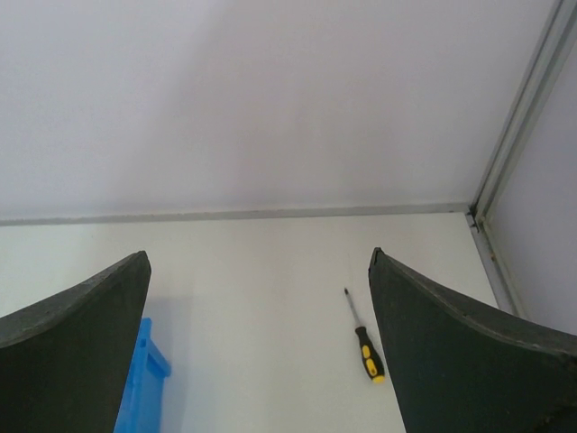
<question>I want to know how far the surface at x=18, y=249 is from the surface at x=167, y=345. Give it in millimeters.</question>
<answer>Best guess: 423 mm.</answer>
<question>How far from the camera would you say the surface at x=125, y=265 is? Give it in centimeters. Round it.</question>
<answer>It's roughly 12 cm from the lens.</answer>
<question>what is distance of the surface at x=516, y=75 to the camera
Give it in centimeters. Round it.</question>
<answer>It's roughly 58 cm from the lens.</answer>
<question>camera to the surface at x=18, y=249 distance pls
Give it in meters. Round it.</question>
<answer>I'd estimate 0.77 m.</answer>
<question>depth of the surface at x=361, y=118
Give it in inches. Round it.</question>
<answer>The surface at x=361, y=118 sits about 25 in away.</answer>
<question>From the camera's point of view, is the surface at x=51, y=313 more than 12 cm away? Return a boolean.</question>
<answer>False</answer>
